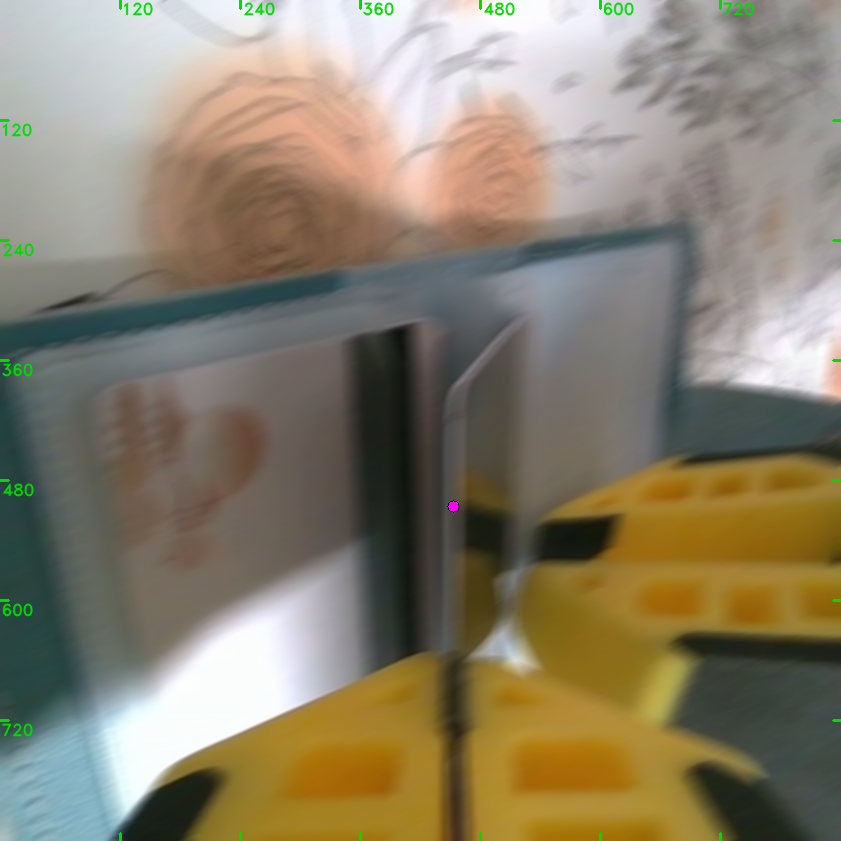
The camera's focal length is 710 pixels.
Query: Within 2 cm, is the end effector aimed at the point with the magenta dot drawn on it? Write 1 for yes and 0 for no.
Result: 1
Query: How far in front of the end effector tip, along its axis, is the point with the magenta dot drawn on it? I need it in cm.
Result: 3.4 cm
